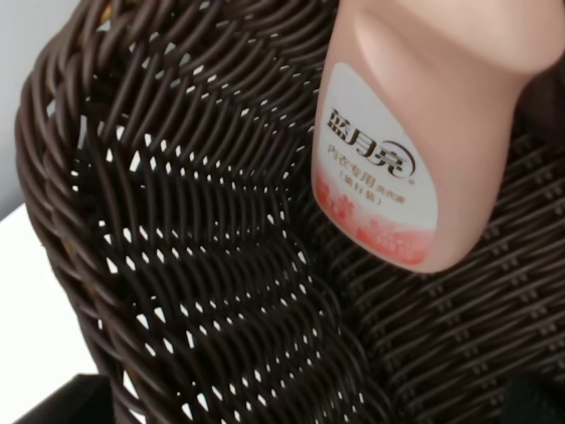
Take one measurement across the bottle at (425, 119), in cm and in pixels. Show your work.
Physical size ≈ 4.8 cm
Endpoints: (319, 94), (508, 140)
Size in the image = √((508 − 319)² + (140 − 94)²) = 195 px
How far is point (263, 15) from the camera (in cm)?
15.5
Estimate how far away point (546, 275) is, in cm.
19.5
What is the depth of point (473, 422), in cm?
20.4
